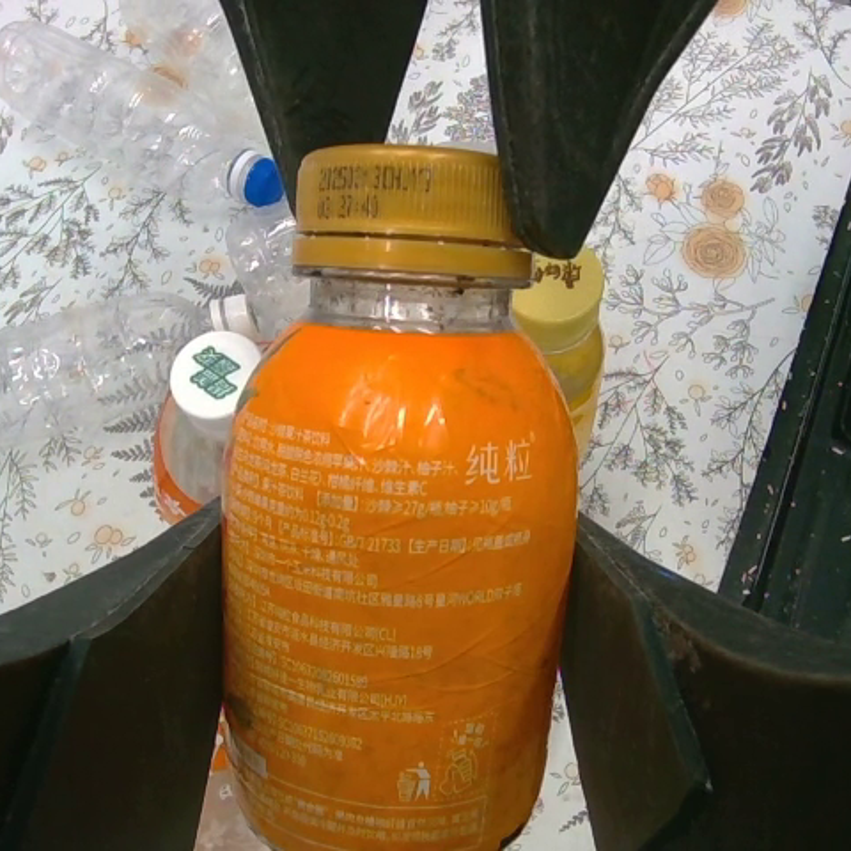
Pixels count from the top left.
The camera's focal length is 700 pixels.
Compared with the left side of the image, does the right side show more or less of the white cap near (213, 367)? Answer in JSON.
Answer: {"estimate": "less"}
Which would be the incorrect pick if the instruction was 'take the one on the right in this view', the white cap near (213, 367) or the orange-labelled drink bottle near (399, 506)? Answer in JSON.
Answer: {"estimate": "the white cap"}
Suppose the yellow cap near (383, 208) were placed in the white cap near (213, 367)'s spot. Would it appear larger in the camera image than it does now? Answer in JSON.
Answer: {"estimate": "no"}
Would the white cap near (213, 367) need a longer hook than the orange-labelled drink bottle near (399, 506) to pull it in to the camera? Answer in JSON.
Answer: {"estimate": "yes"}
